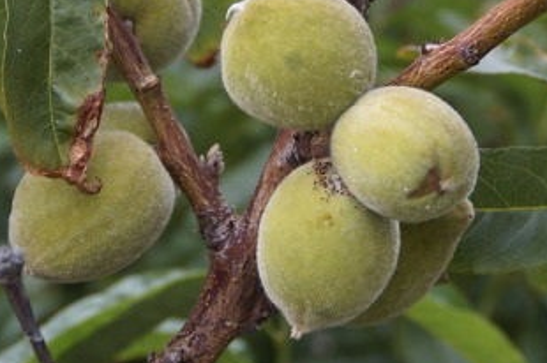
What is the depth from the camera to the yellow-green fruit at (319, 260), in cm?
48.7
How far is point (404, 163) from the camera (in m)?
0.483
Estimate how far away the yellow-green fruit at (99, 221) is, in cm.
51.1
